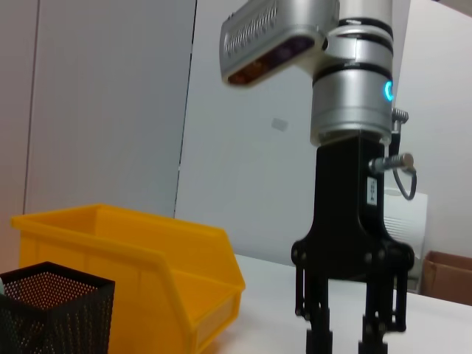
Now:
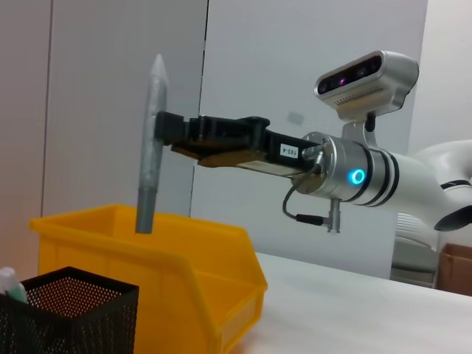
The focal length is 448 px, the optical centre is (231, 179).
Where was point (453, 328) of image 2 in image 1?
[425, 330]
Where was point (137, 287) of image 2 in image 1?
[113, 282]
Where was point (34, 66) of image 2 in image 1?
[20, 66]
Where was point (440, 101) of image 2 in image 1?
[426, 111]
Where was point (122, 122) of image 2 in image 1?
[107, 123]
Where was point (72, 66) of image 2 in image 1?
[58, 66]
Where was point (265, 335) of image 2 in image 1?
[241, 334]
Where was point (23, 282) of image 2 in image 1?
[1, 276]
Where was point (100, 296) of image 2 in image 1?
[77, 290]
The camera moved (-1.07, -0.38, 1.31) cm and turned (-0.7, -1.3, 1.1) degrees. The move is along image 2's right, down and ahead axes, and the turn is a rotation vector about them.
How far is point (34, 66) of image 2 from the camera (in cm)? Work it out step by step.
In image 1: (20, 66)
Lens distortion: small
Without the rotation = (20, 66) rotated by (0.7, 1.3, -1.1) degrees = (30, 65)
Parallax in x = 30 - 34 = -4 px, too small to triangulate
Estimated depth ≈ 51.4 cm
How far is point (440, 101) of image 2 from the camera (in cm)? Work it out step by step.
In image 1: (426, 111)
Lens distortion: small
Without the rotation = (426, 111) rotated by (0.7, 1.3, -1.1) degrees = (437, 101)
Parallax in x = 437 - 440 = -3 px, too small to triangulate
Estimated depth ≈ 277.8 cm
